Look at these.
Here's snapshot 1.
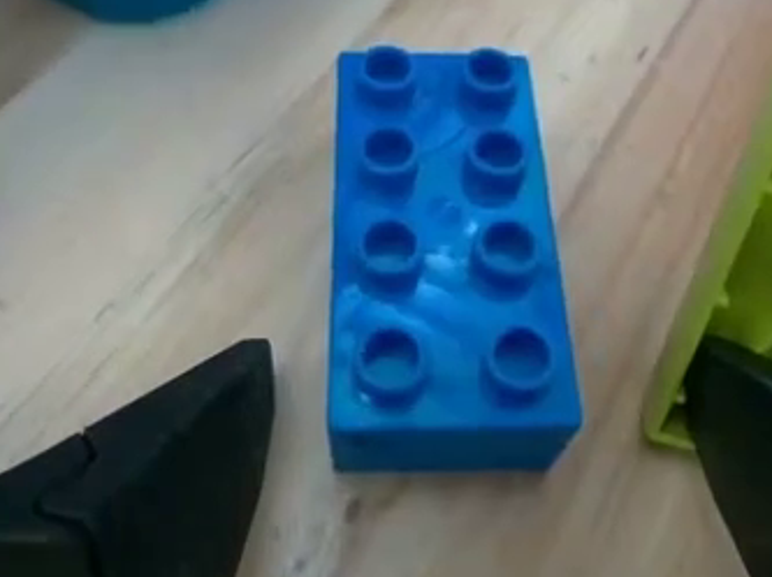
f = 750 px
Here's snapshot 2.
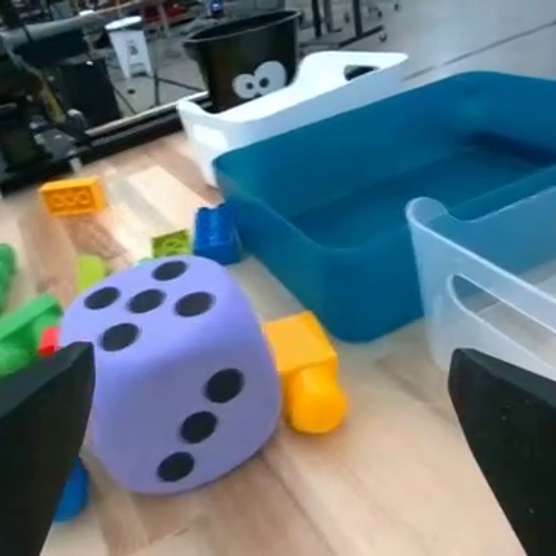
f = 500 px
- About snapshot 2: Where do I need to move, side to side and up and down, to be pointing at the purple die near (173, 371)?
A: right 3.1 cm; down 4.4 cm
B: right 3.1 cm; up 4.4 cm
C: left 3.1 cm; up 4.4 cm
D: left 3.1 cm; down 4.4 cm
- D
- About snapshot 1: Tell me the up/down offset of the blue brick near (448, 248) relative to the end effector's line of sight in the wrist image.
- up 1.9 cm
